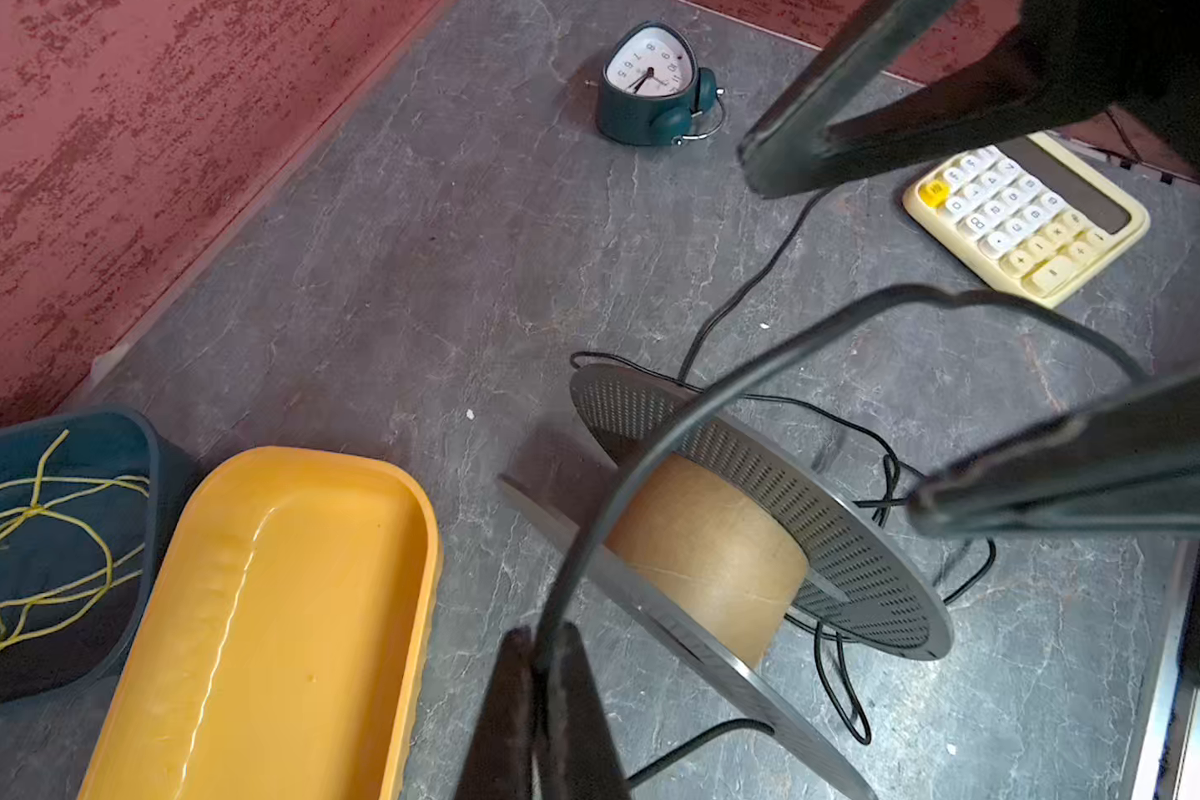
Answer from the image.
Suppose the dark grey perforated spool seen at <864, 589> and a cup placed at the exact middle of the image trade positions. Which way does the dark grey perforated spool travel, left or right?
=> Left
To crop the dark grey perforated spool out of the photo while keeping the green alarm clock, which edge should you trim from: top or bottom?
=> Bottom
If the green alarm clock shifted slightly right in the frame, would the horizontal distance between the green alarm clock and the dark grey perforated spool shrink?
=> Yes
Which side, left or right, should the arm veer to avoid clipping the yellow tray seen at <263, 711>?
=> Right
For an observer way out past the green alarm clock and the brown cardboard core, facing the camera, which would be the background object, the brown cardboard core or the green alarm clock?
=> The brown cardboard core
